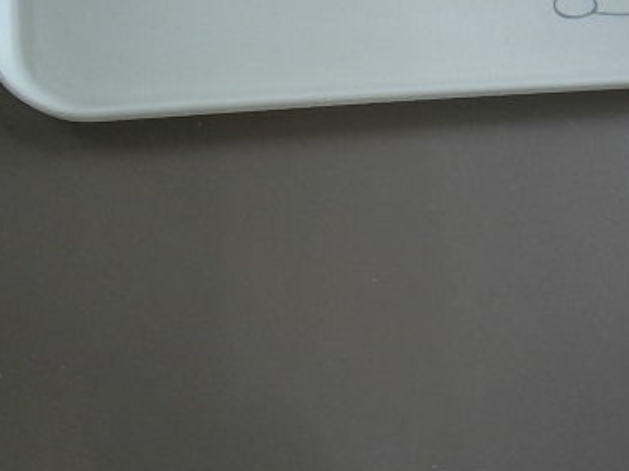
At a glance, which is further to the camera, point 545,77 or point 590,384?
point 545,77

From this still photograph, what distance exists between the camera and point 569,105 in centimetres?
31.5

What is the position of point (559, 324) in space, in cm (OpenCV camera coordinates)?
(9.2, 3.3, 29.2)

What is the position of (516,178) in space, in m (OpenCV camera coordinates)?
(0.078, -0.022, 0.305)

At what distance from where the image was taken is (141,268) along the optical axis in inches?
11.14

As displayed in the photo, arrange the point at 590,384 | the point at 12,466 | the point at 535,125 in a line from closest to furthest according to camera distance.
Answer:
the point at 12,466 → the point at 590,384 → the point at 535,125

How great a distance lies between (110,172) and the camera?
291 millimetres

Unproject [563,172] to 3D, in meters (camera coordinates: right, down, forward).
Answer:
(0.098, -0.025, 0.307)

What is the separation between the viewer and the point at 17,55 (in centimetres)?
29.3

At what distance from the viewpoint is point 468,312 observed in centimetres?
29.0

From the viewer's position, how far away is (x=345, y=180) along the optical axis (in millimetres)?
298

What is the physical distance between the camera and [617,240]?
0.993 feet

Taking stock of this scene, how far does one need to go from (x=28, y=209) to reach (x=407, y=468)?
6.26 inches

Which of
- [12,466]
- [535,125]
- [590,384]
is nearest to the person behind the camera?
[12,466]

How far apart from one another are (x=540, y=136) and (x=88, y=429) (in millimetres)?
198

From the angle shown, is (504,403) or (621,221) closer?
(504,403)

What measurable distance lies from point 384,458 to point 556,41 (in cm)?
17.9

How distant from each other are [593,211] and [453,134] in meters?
0.063

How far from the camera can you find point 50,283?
0.915 feet

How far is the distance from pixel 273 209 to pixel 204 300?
41 millimetres

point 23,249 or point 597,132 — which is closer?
point 23,249

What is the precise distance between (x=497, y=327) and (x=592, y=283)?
0.042m

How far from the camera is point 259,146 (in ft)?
0.979
